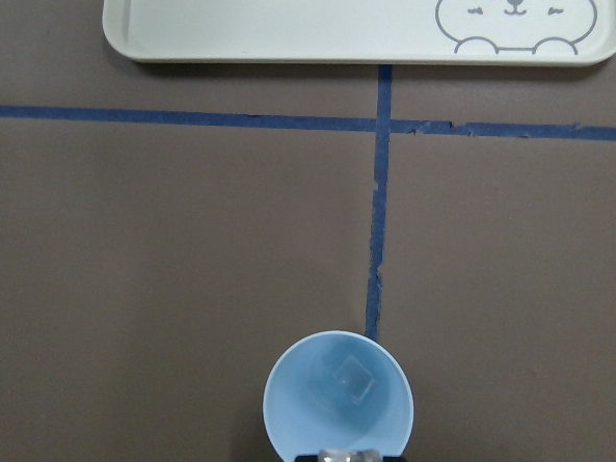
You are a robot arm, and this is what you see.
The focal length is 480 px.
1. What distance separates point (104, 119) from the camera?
about 365 mm
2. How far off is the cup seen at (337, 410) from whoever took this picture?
about 318 mm
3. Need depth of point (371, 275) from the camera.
about 335 mm
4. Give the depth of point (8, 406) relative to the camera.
about 348 mm
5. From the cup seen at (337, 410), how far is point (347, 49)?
about 254 mm
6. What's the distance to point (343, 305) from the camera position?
about 334 mm
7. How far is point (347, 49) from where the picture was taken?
about 351 mm
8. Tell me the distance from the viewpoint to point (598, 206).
about 326 mm
